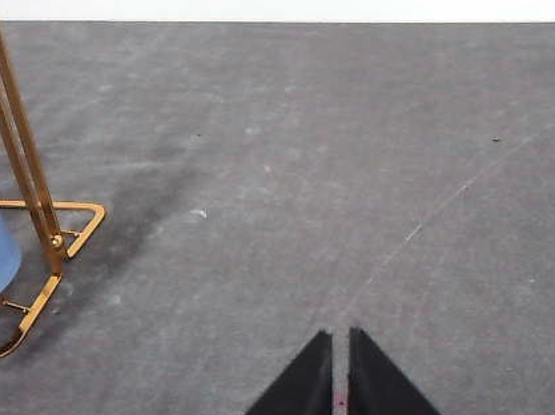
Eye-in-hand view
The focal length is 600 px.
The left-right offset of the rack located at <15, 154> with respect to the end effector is 15.2 centimeters left.
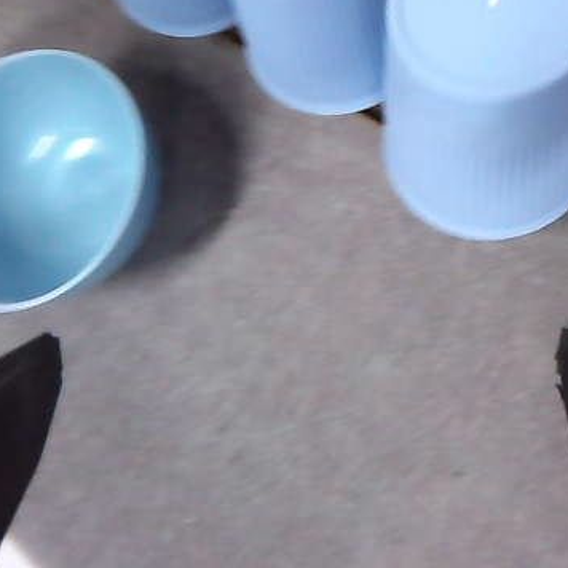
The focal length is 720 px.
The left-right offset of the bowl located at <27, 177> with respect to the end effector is 14.5 centimeters left.
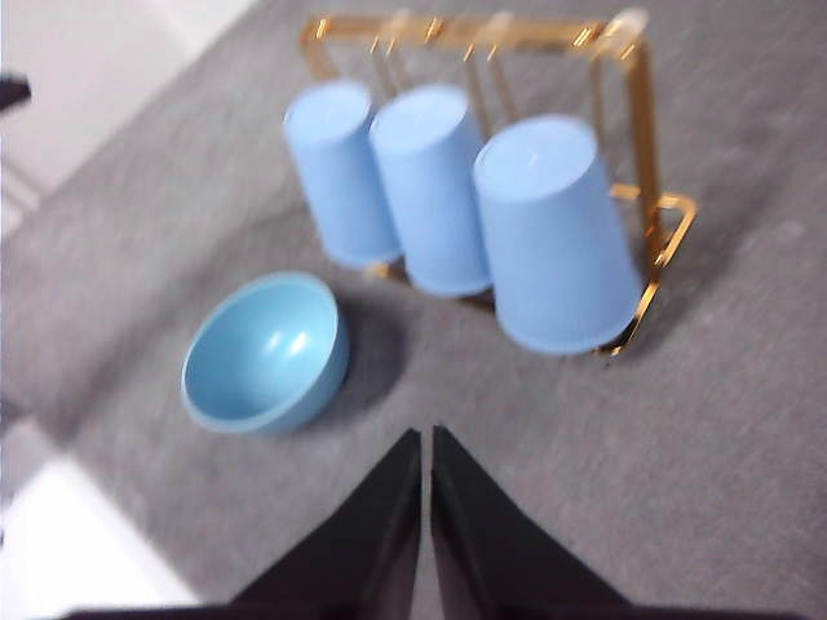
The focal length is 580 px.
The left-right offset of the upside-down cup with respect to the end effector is 6.0 centimeters right.
